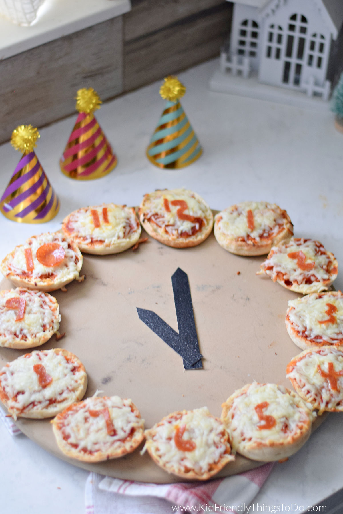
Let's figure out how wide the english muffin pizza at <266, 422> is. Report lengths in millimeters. Looks like 88 mm.
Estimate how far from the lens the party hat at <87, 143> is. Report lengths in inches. 40.7 in.
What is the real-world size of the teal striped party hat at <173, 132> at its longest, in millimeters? close to 123 mm
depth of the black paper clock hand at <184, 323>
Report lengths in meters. The camera is 0.904 m from the black paper clock hand at <184, 323>.
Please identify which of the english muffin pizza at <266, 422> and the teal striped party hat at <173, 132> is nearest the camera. The english muffin pizza is nearer the lens.
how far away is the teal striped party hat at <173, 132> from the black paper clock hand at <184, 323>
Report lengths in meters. Estimated: 0.285 m.
